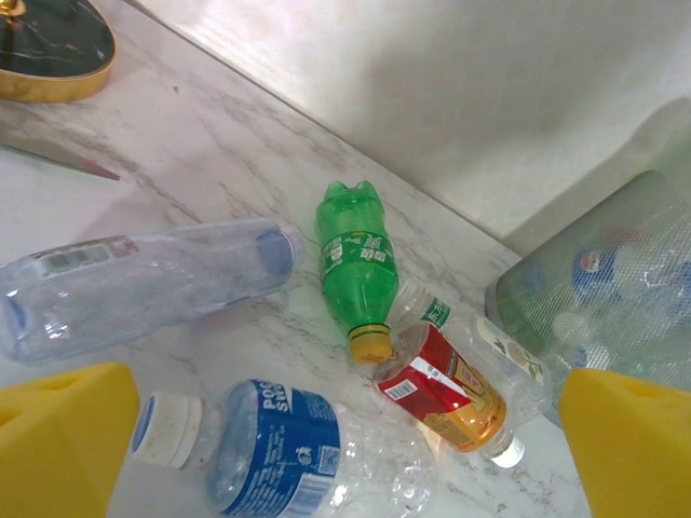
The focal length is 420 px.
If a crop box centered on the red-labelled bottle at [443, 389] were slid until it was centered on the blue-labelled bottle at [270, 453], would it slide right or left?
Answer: Left
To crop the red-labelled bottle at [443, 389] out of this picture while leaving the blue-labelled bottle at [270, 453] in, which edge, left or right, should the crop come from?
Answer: Right
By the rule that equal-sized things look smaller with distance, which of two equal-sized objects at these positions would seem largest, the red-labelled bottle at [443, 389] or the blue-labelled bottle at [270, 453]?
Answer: The blue-labelled bottle
